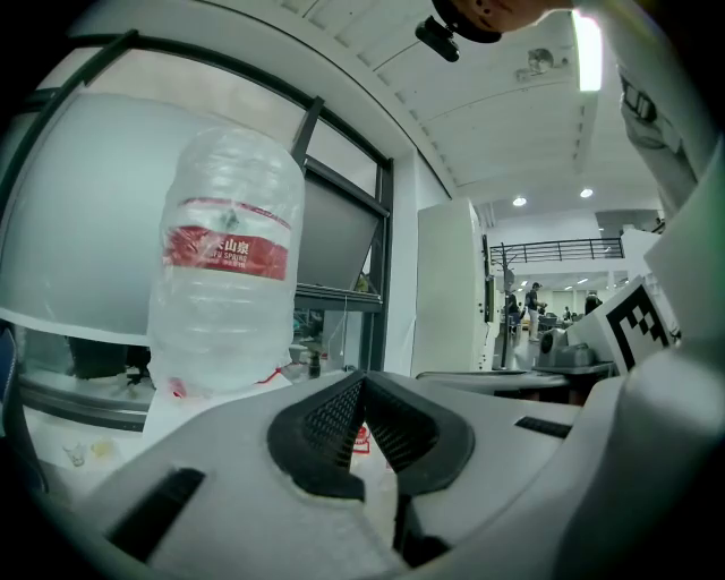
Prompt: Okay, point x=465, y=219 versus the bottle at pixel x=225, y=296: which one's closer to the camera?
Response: The bottle at pixel x=225, y=296, it seems.

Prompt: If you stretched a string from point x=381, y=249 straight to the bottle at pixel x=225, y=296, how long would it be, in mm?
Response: approx 1335 mm

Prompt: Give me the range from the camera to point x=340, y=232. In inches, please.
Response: I'd estimate 47.6 in.

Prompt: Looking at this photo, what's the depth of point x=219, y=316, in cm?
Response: I'd say 18.3 cm.

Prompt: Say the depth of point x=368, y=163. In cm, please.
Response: 145.5 cm.

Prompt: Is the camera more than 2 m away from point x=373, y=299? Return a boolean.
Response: False

